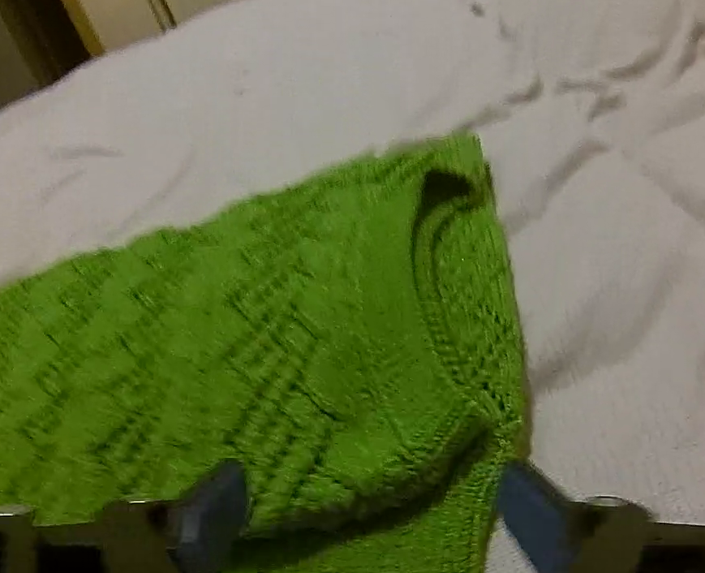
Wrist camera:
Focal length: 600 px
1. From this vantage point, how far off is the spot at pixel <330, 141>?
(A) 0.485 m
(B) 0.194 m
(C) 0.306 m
A
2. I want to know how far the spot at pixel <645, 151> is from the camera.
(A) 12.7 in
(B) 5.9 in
A
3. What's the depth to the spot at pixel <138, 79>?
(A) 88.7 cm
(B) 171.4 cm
A
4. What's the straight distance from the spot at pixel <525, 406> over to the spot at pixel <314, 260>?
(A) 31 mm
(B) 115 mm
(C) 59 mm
B
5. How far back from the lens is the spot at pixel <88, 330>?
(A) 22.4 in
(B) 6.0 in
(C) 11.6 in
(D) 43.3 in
C
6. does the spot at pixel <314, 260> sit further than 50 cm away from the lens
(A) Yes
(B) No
B
